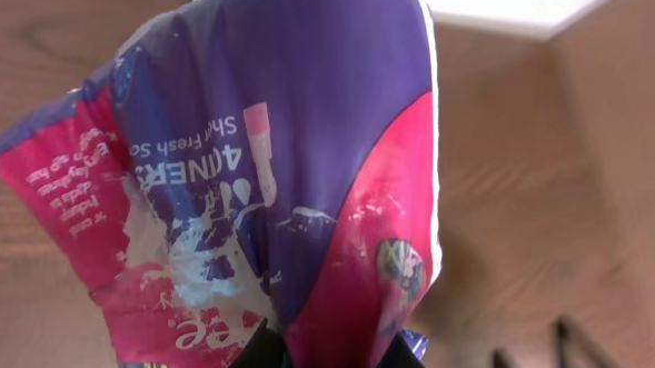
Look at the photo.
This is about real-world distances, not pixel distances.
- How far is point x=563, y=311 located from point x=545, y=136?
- Around 37.9cm, point to point.
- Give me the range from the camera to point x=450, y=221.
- Roughly 61.8cm.
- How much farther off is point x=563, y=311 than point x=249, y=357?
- Estimated 62.3cm.
